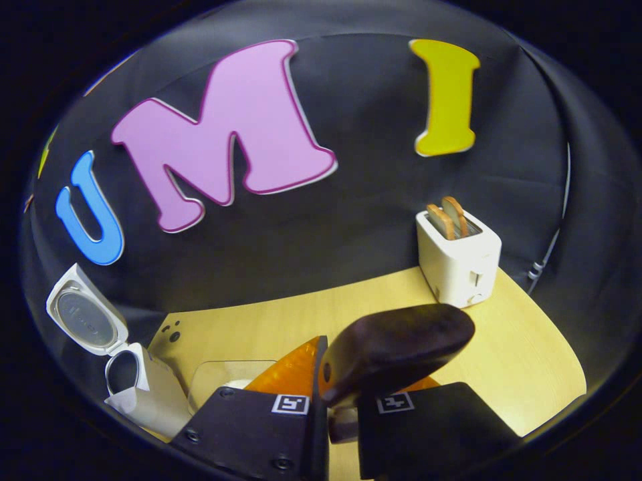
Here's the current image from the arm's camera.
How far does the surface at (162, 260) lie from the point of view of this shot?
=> The depth is 416 mm.
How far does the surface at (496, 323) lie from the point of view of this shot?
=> The depth is 292 mm.
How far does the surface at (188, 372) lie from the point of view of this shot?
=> The depth is 385 mm.
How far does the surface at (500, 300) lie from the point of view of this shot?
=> The depth is 336 mm.
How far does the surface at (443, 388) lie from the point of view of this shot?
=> The depth is 59 mm.
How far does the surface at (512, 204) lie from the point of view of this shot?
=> The depth is 402 mm.
